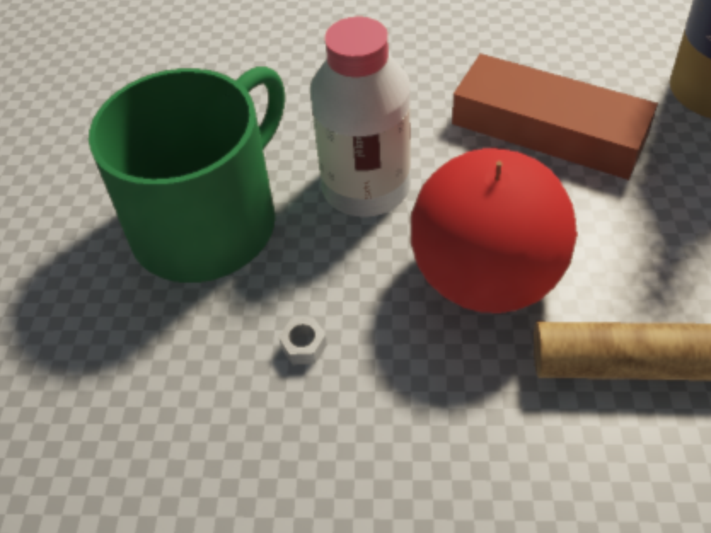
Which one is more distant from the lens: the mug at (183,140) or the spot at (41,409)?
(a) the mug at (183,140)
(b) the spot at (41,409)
a
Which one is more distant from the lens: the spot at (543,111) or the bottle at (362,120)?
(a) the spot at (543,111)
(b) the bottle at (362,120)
a
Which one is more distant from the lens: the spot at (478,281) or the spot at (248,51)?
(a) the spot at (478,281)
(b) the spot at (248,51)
b
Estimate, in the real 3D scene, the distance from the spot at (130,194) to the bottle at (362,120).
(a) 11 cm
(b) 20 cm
a
